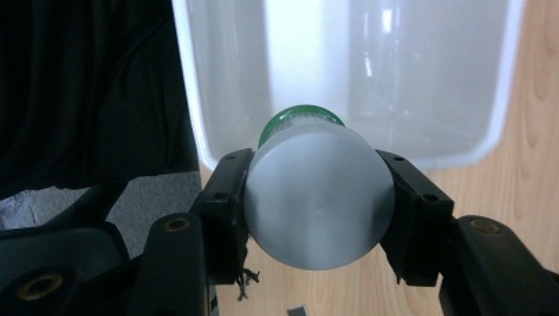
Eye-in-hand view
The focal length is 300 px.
### Depth comparison between the surface at (115, 218) and the surface at (258, 106): which is farther?
The surface at (115, 218).

### I want to know how far the surface at (476, 110) is from the camera. [cm]
Approx. 29.9 cm.

### the depth at the surface at (106, 112), in cm?
Approx. 31.8 cm.

### distance camera the surface at (468, 75)
[cm]
Approx. 28.9 cm.

### Would the surface at (272, 85) be more than 20 cm from the camera in this shot? (yes/no)
Yes.

